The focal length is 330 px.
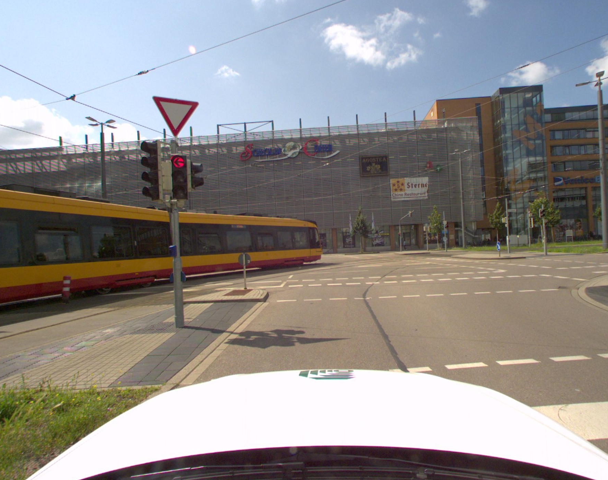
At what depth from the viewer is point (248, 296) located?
9.28m

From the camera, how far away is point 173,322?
22.3 ft

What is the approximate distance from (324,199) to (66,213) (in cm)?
5265

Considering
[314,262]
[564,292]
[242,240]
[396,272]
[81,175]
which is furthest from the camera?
[81,175]

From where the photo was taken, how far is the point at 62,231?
1347 centimetres

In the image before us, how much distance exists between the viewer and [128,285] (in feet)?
43.8

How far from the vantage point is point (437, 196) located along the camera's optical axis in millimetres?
59765

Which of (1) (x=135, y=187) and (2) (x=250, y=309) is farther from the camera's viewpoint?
(1) (x=135, y=187)

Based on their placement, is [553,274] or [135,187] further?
[135,187]

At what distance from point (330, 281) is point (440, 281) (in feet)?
13.2

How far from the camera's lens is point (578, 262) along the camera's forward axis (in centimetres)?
1616

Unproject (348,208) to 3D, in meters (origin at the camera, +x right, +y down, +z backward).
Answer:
(8.30, -5.70, -61.55)

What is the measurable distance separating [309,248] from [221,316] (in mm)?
17105

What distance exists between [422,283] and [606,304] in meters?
5.19

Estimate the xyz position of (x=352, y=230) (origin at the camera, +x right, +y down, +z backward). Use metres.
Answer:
(8.88, -1.65, -59.54)

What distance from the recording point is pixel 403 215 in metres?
60.5

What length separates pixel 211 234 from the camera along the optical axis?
20516mm

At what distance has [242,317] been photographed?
706cm

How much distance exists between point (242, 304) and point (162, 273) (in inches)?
309

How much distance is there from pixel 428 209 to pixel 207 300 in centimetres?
5775

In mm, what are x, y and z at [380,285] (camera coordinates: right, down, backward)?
(2635, 1536, -11227)

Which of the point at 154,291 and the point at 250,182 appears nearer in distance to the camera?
the point at 154,291

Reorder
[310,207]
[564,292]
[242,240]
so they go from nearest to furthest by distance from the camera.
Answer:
1. [564,292]
2. [242,240]
3. [310,207]
